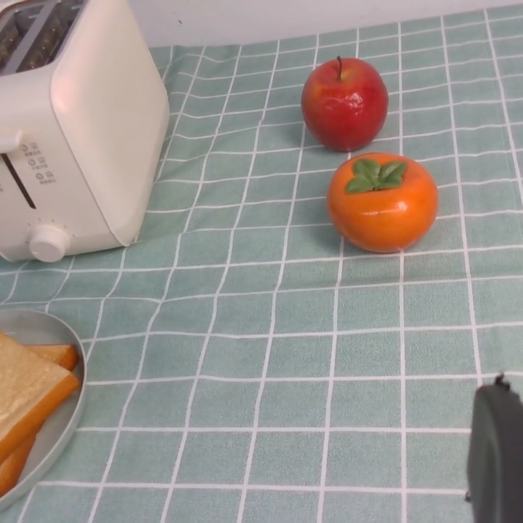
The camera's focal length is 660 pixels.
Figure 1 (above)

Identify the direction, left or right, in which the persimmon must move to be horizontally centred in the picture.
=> Left
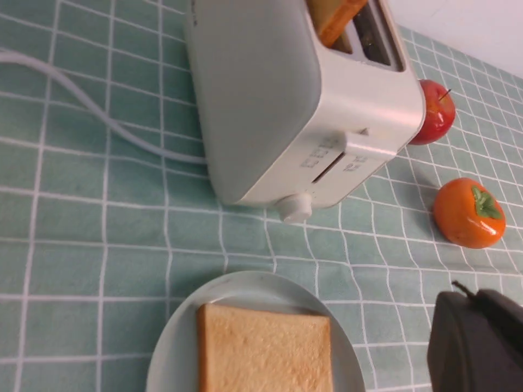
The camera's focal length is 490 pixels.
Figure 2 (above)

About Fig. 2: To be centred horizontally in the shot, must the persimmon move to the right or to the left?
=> Left
